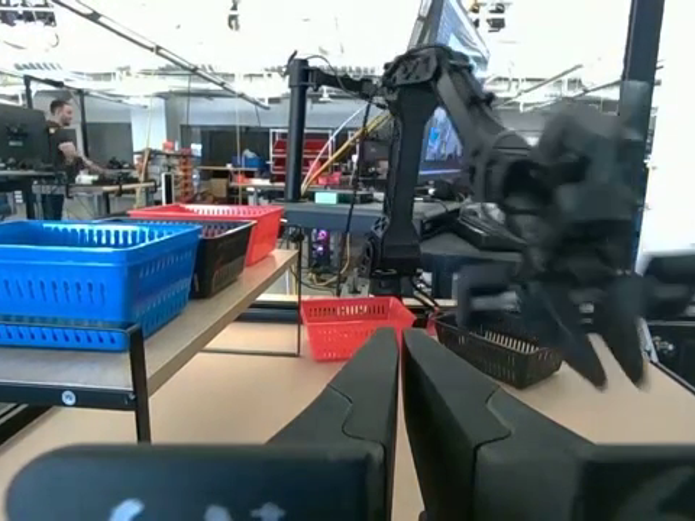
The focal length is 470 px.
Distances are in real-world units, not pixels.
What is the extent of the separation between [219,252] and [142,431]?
0.659 feet

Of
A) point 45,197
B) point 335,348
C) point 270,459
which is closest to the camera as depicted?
point 270,459

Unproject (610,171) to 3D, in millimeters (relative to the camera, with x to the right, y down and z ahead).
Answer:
(192, -65, 336)

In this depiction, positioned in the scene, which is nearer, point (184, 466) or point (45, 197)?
point (184, 466)

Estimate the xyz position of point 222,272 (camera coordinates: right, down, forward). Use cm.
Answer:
(-11.4, 1.1, 43.1)

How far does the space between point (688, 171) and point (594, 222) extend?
11.016ft

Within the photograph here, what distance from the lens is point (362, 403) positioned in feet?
0.222

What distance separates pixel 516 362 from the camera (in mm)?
565

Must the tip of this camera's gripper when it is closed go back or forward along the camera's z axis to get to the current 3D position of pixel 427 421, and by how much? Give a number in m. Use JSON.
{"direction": "back", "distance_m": 0.031}

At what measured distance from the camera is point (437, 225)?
3.942 ft

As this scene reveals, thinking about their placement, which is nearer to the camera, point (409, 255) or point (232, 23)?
point (409, 255)

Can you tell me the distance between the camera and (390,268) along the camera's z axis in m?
0.777

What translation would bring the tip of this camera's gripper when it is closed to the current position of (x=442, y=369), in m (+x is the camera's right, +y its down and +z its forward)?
(0.004, -0.001, -0.029)

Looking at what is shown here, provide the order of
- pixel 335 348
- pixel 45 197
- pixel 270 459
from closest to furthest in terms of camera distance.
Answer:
pixel 270 459 → pixel 335 348 → pixel 45 197

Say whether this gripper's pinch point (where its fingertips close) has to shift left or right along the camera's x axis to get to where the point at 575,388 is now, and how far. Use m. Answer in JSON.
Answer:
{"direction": "right", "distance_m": 0.266}

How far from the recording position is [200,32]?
3.911m

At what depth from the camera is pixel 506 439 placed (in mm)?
57

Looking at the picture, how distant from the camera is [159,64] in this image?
4.013m

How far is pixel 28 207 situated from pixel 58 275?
11.571 ft

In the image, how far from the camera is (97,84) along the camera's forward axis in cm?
407.8

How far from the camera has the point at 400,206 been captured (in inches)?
28.63

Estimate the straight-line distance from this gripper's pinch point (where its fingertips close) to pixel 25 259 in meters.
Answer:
0.255

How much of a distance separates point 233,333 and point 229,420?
0.248 meters

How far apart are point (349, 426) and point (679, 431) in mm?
563

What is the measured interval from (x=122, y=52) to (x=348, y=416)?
4.710 m

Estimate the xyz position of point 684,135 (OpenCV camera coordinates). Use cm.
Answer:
(213.7, -79.4, 290.5)
